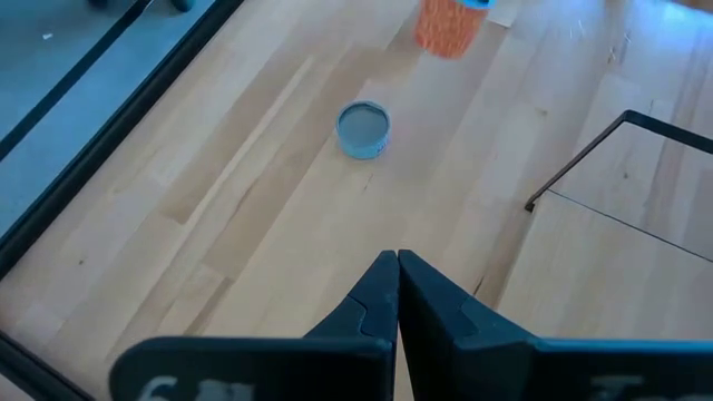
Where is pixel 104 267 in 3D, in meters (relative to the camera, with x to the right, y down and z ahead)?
(-0.296, 0.074, 0.414)

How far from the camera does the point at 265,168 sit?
0.45 meters

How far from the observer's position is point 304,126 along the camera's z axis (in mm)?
473

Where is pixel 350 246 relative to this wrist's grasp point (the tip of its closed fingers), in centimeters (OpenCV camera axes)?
(-2.1, 3.0, 30.6)

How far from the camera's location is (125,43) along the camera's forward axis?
1.67 metres

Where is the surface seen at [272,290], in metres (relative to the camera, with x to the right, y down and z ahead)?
(-0.097, 0.096, 0.400)

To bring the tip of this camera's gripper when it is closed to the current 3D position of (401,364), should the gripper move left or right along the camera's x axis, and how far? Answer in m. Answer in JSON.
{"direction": "right", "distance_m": 0.033}

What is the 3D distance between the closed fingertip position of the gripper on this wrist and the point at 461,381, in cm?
5.6

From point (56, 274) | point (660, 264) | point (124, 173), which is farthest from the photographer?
point (124, 173)

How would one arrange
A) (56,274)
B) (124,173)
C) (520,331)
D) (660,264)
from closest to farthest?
(520,331), (660,264), (56,274), (124,173)

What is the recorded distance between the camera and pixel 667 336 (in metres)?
0.33

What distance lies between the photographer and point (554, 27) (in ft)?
1.72

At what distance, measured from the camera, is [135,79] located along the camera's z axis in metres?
1.59

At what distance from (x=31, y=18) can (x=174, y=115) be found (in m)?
2.01

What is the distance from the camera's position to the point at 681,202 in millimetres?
421

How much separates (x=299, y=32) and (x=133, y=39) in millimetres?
1595

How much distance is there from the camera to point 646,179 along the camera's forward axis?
0.43 metres

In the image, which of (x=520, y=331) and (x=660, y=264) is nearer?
(x=520, y=331)

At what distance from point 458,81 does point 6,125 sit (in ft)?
6.42

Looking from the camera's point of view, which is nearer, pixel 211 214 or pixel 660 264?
pixel 660 264

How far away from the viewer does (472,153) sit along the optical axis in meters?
0.45

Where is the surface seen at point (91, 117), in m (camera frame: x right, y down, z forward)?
(-1.142, -0.369, 1.522)

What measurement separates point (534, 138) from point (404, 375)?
326mm

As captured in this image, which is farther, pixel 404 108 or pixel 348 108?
pixel 404 108

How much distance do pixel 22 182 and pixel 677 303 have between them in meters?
1.98

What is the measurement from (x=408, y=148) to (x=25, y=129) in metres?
1.84

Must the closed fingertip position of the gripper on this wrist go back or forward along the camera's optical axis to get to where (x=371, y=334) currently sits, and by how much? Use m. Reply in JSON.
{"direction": "back", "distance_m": 0.050}
